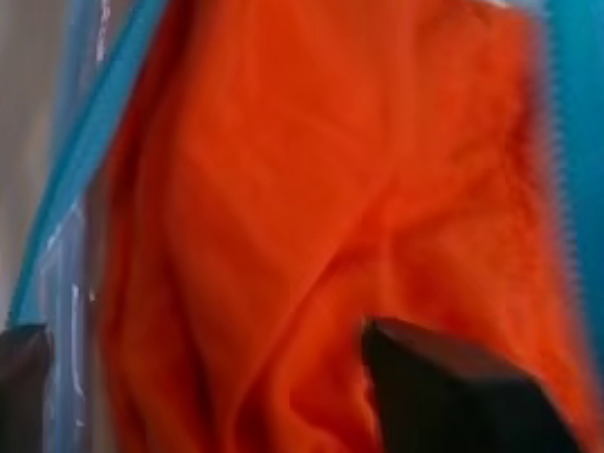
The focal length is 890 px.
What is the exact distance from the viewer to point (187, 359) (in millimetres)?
125

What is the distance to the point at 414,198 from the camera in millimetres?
166

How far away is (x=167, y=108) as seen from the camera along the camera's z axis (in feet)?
0.444

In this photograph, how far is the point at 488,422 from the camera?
0.247 ft

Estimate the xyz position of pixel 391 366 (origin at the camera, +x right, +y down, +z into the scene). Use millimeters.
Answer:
(9, 15, 95)

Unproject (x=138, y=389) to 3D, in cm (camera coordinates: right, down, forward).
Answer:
(-2.3, 2.3, 12.1)

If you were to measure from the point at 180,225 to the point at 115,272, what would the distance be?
13 millimetres

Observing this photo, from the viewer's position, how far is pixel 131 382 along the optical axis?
122 millimetres

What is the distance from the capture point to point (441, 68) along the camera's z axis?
180mm

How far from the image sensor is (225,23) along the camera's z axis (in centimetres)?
14.1

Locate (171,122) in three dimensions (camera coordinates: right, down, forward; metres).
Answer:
(-0.020, -0.016, 0.134)

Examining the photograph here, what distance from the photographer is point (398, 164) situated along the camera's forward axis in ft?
0.522

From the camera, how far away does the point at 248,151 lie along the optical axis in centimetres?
13.4

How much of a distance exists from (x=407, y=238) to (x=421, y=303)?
0.012 meters
